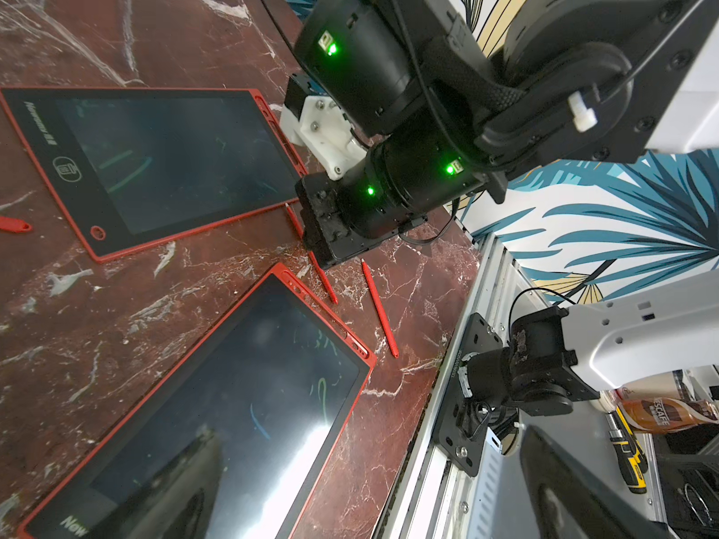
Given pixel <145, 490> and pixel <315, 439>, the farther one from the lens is pixel <315, 439>.
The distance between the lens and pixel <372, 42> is 144 millimeters.
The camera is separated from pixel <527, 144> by 138 millimeters.
